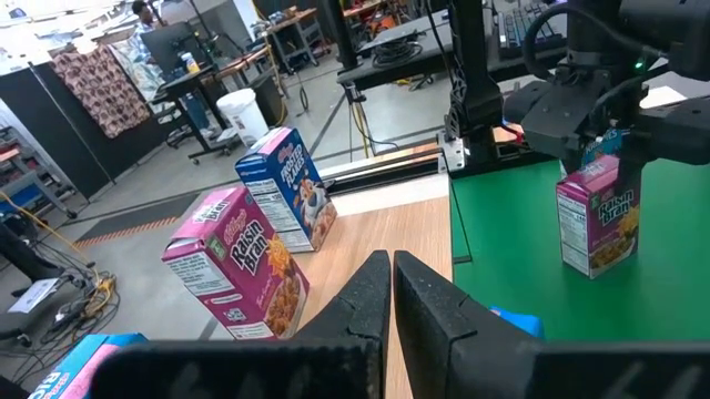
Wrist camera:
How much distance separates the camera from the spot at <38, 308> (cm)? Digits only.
259
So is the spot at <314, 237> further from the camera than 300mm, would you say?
Yes.
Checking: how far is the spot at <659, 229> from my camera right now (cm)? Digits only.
43
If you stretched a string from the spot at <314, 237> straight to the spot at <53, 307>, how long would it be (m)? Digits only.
3.21
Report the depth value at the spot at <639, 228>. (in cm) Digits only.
44
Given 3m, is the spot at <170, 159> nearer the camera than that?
No.
